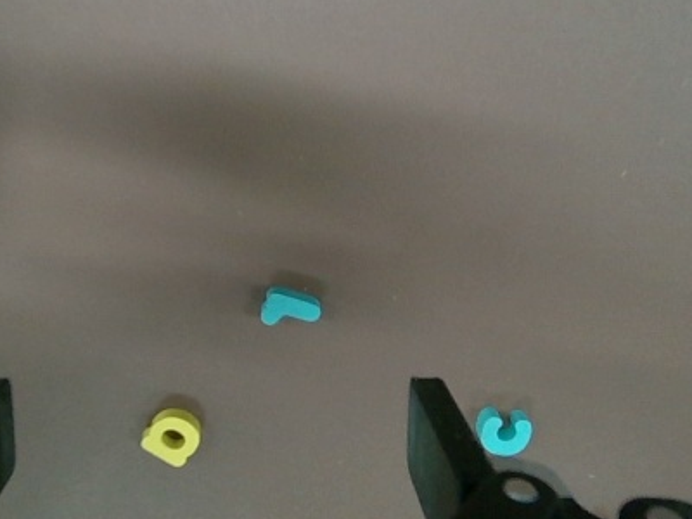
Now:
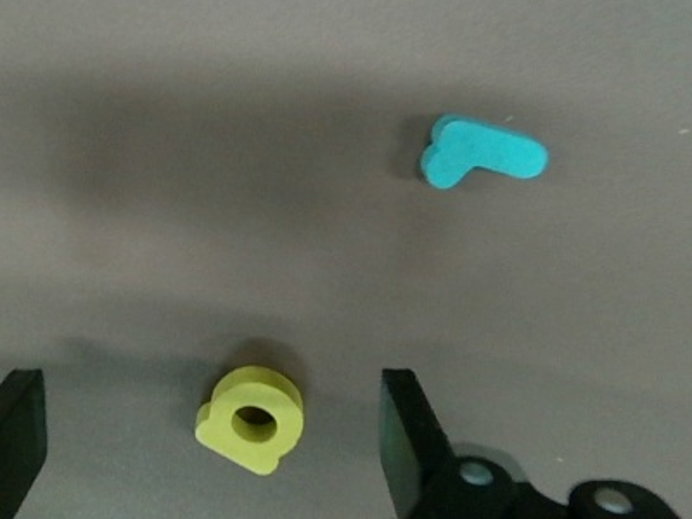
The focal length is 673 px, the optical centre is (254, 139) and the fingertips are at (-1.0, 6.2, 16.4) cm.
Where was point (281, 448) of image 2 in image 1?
[187, 453]
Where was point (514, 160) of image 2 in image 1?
[304, 312]
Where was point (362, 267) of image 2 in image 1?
[231, 360]
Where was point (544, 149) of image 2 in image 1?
[319, 308]
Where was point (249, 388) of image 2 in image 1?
[172, 420]
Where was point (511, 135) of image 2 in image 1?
[303, 301]
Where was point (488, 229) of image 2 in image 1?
[294, 343]
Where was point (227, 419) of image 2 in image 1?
[159, 436]
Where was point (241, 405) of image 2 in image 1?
[167, 429]
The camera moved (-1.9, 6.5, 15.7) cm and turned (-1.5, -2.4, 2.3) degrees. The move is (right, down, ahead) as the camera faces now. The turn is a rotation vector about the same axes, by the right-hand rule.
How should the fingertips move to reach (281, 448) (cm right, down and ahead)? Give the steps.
Same point in image 1: (187, 453)
Lens distortion: small
Corrected for the turn = (187, 453) rotated by (1.5, 2.4, -2.3) degrees = (228, 433)
Disparity in x = 228 - 281 = -53 px
Pixels from centre = 228 - 254 = -26 px
Depth = (focal length * move right - pixels from centre * move ahead) / disparity = (673 * (-1.9) - (-26) * 15.7) / (-53) = (-1278.7 - (-408.2)) / (-53) = -870.5 / (-53) = 16.4 cm
Right of the camera = (x - centre x) * depth / focal length = (281 - 254) * 16.4 / 673 = 0.7 cm
Down from the camera = (y - centre y) * depth / focal length = (448 - 139) * 16.4 / 673 = 7.5 cm
Offset = (right, down, depth) - fingertips = (0.7, 7.5, 16.4) - (-1.0, 6.2, 16.4) = (1.7, 1.3, 0.0) cm
Between the fingers? maybe
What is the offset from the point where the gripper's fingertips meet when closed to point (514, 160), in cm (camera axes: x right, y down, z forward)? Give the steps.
Same point in image 1: (304, 312)
Lens distortion: small
Corrected for the turn = (304, 312) rotated by (1.5, 2.4, -2.3) degrees = (339, 291)
Disparity in x = 339 - 514 = -175 px
Pixels from centre = 339 - 254 = 85 px
Depth = (focal length * move right - pixels from centre * move ahead) / disparity = (673 * (-1.9) - 85 * 15.7) / (-175) = (-1278.7 - 1334.5) / (-175) = -2613.2 / (-175) = 14.9 cm
Right of the camera = (x - centre x) * depth / focal length = (514 - 254) * 14.9 / 673 = 5.8 cm
Down from the camera = (y - centre y) * depth / focal length = (160 - 139) * 14.9 / 673 = 0.5 cm
Offset = (right, down, depth) - fingertips = (5.8, 0.5, 14.9) - (-1.0, 6.2, 16.4) = (6.8, -5.7, -1.5) cm
Between the fingers? no
